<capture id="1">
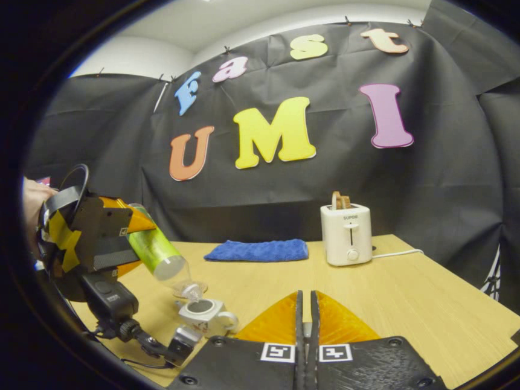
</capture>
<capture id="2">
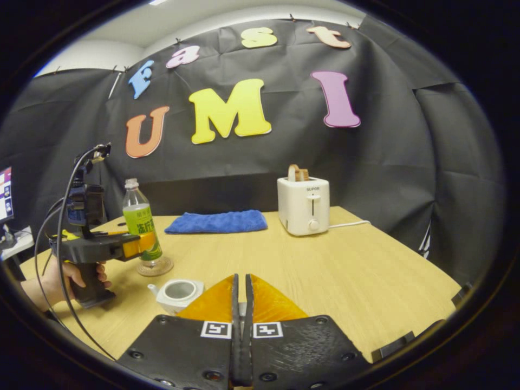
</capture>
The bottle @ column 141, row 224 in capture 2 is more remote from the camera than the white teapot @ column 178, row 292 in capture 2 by 9.1cm.
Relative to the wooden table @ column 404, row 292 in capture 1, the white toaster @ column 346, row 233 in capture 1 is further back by 19.1cm.
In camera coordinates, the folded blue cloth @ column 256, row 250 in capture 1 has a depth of 62.8cm.
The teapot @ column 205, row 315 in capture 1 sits 20.2cm from the camera.
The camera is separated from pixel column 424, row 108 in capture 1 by 43.1cm.
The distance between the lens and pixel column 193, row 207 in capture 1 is 90.8cm.
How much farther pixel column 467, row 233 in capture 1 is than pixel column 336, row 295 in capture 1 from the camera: 5.0cm.
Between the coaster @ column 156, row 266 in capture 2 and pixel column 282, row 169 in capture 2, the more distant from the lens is pixel column 282, row 169 in capture 2.
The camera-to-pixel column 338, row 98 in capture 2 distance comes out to 51.1cm.
